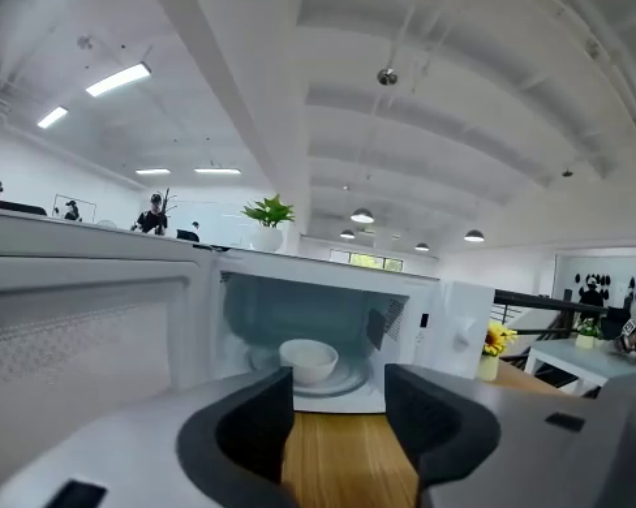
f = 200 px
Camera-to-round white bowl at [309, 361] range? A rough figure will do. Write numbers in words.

thirty-one centimetres

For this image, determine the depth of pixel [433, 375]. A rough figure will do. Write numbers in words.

six centimetres

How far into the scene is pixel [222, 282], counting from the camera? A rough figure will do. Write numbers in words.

twenty-seven centimetres

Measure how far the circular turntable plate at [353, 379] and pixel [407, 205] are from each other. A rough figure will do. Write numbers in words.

five hundred thirty-five centimetres

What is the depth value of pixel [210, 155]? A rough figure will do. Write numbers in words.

four hundred centimetres

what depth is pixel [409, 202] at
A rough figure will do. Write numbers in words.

four hundred eighty-one centimetres

